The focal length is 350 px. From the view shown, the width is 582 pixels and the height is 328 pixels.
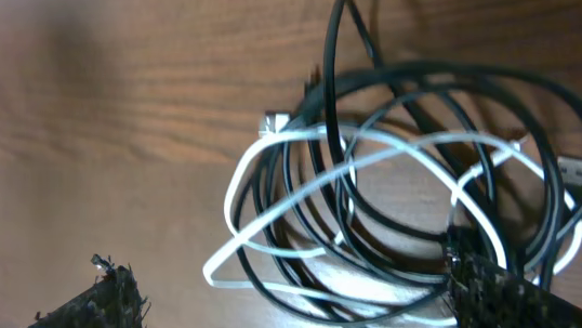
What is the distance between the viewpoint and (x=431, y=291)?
19.6cm

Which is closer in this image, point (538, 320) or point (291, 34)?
point (538, 320)

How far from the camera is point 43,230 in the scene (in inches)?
13.50

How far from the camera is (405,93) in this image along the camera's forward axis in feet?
0.646

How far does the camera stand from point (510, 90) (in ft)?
0.581

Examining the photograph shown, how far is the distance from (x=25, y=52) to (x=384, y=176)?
0.367 meters

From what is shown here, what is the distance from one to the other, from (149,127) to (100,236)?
11.4 centimetres

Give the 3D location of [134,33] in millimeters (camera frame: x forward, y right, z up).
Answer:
(280, -127, 106)

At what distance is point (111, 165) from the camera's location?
29.8 centimetres

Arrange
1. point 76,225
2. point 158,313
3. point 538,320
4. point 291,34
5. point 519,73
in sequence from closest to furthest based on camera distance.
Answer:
point 538,320 → point 519,73 → point 291,34 → point 158,313 → point 76,225

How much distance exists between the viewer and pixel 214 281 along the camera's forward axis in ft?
0.850

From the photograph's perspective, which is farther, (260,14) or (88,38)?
(88,38)

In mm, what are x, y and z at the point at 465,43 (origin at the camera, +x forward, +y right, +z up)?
(184, 91, 63)

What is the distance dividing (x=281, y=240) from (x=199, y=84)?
12.7 centimetres

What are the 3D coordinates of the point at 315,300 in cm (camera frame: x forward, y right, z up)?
(22.6, 1.6, -8.8)

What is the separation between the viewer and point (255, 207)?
23.7 cm

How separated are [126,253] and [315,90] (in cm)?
21.3

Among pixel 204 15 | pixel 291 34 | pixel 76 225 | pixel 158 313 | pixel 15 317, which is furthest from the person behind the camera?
pixel 15 317

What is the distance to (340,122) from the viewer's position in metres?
0.214

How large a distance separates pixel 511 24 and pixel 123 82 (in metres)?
0.273

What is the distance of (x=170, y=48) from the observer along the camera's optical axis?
0.266m

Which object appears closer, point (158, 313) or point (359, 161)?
point (359, 161)

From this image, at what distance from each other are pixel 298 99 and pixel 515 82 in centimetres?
11.8
